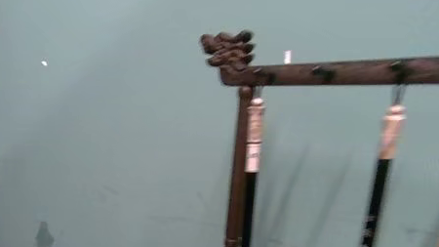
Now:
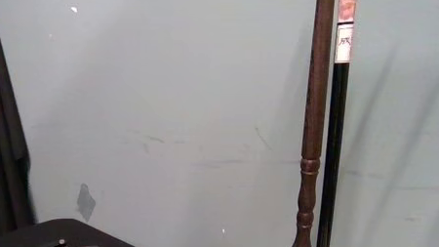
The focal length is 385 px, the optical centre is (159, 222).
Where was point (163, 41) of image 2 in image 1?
[122, 105]
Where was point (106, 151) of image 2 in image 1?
[67, 195]
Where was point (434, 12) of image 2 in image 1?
[335, 122]
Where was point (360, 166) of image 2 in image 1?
[281, 237]
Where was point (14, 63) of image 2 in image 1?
out of view
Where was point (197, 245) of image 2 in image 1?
out of view
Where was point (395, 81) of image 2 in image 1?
[308, 171]
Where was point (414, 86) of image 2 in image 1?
[322, 177]
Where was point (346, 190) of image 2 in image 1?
out of view
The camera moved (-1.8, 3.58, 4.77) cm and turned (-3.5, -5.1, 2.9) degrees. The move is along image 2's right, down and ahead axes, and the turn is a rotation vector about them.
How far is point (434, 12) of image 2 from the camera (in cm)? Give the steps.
Same point in image 1: (335, 122)
Lens distortion: small
Without the rotation = (335, 122) rotated by (3.5, 5.1, -2.9) degrees = (376, 81)
Disparity in y = 81 - 12 = 69 px
Pixels from centre = 81 - 222 = -141 px
Depth = (focal length * move down - pixels from centre * move ahead) / disparity = (385 * 3.58 - (-141) * 4.77) / 69 = (1378.3 - (-672.57)) / 69 = 2050.87 / 69 = 29.7 cm
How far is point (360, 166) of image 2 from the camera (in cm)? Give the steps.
Same point in image 1: (281, 237)
Lens distortion: small
Without the rotation = (281, 237) rotated by (3.5, 5.1, -2.9) degrees = (320, 206)
Disparity in x = 320 - 360 = -40 px
Pixels from centre = 320 - 159 = 161 px
Depth = (focal length * move right - pixels from centre * move ahead) / disparity = (385 * (-1.8) - 161 * 4.77) / (-40) = (-693 - 767.97) / (-40) = -1460.97 / (-40) = 36.5 cm
